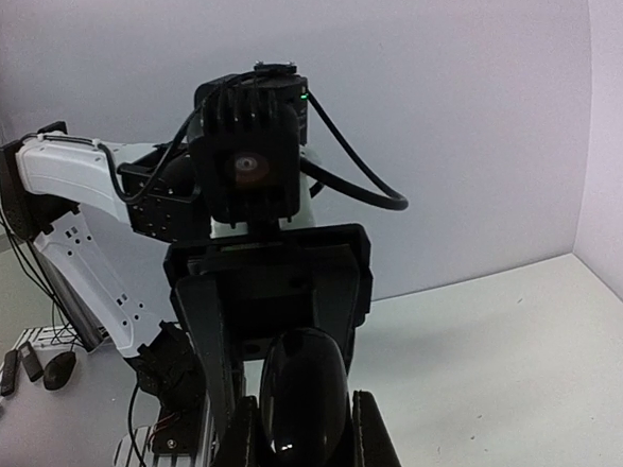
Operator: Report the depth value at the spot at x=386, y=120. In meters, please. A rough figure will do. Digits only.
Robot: 0.52
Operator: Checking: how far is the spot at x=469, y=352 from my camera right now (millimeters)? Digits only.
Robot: 518
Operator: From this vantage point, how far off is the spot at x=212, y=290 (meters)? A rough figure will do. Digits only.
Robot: 0.16
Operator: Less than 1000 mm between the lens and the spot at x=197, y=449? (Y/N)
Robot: Y
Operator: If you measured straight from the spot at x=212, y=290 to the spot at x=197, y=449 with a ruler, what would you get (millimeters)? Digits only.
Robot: 407
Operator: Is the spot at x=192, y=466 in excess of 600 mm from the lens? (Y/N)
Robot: N
